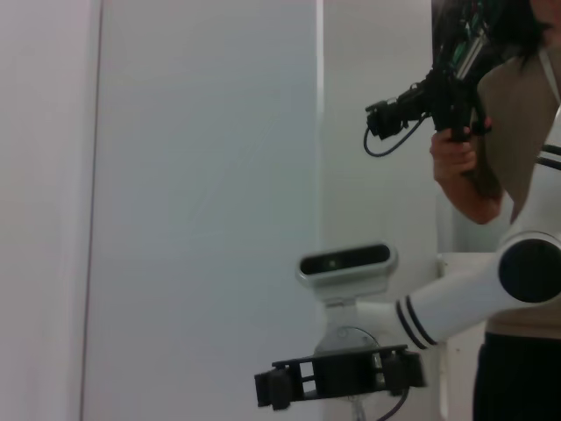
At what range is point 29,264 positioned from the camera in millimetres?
753

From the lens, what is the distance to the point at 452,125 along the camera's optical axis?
781mm

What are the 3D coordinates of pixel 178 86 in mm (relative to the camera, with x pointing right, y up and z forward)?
(-163, 214, 905)

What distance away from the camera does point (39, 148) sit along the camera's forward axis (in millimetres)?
784

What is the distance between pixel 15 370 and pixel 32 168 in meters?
0.277

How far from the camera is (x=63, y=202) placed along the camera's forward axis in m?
0.837

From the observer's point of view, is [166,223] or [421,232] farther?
[421,232]

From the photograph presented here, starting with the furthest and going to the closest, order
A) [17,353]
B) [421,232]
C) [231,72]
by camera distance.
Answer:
[421,232], [231,72], [17,353]

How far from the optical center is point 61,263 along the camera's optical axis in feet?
2.710

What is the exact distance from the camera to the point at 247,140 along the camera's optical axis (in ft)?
2.878

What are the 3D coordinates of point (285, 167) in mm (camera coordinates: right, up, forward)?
(17, 74, 866)

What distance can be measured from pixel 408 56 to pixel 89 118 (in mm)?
1233

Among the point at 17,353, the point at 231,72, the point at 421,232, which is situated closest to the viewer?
the point at 17,353

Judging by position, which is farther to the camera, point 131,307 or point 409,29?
point 409,29

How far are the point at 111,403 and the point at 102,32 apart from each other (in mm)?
629

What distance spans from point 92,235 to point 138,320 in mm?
164

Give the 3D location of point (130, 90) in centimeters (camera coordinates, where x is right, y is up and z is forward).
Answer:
(-24.8, 20.9, 92.0)

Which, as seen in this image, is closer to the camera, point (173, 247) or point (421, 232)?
point (173, 247)

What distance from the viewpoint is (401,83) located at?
5.929 ft

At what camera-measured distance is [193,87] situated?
2.955ft

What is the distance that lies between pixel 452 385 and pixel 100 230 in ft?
3.513

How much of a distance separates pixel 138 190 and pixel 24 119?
0.211 meters

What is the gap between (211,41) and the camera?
2.961 ft
